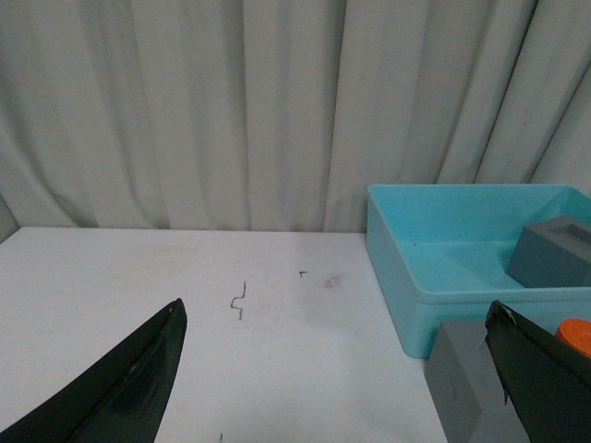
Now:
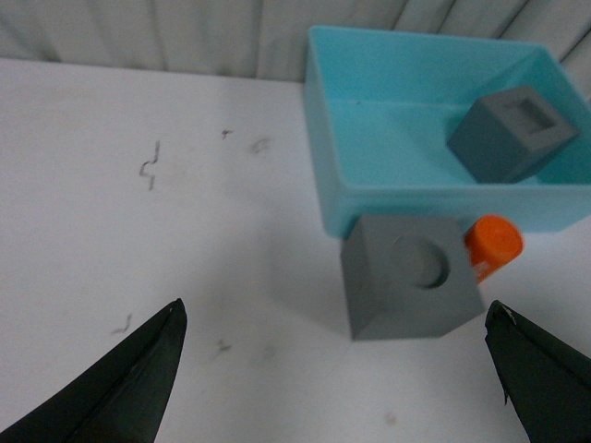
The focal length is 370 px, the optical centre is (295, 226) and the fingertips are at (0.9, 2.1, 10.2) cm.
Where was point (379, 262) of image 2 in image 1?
[470, 360]
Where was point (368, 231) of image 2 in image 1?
[452, 334]
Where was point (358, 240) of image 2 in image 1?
[443, 344]
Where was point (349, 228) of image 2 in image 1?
[430, 342]
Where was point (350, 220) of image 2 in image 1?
[430, 332]
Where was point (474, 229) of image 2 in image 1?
[559, 333]
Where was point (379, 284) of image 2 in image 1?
[475, 383]
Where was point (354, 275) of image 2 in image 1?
[445, 382]
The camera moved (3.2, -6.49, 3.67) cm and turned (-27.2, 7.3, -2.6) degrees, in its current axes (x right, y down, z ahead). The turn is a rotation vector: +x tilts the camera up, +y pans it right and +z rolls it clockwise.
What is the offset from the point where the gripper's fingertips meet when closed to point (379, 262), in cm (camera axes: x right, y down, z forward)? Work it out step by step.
Match in image 1: (470, 360)
Lens distortion: small
Corrected for the turn = (470, 360) rotated by (27.2, -7.3, 2.6) degrees = (405, 183)
Shift in y = 183 − 262 = -79 px
Pixels from centre = 183 − 226 = -43 px
Depth = (focal length × move down − pixels from centre × move ahead) / shift = (370 × (-6.49) − (-43) × 3.67) / (-79) = (-2401.3 − (-157.81)) / (-79) = -2243.49 / (-79) = 28.4 cm
Right of the camera = (x − centre x) × depth / focal length = (379 − 295) × 28.4 / 370 = 6.4 cm
Down from the camera = (y − centre y) × depth / focal length = (262 − 226) × 28.4 / 370 = 2.8 cm
Offset = (right, down, depth) − fingertips = (6.4, 2.8, 28.4) − (0.9, 2.1, 10.2) = (5.5, 0.7, 18.2) cm
Between the fingers? no
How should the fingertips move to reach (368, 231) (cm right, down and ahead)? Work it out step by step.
Match in image 1: (452, 334)
Lens distortion: small
Corrected for the turn = (452, 334) rotated by (27.2, -7.3, 2.6) degrees = (394, 159)
Shift in y = 159 − 231 = -72 px
Pixels from centre = 159 − 226 = -67 px
Depth = (focal length × move down − pixels from centre × move ahead) / shift = (370 × (-6.49) − (-67) × 3.67) / (-72) = (-2401.3 − (-245.89)) / (-72) = -2155.41 / (-72) = 29.9 cm
Right of the camera = (x − centre x) × depth / focal length = (368 − 295) × 29.9 / 370 = 5.9 cm
Down from the camera = (y − centre y) × depth / focal length = (231 − 226) × 29.9 / 370 = 0.4 cm
Offset = (right, down, depth) − fingertips = (5.9, 0.4, 29.9) − (0.9, 2.1, 10.2) = (5.0, -1.7, 19.7) cm
Between the fingers? no
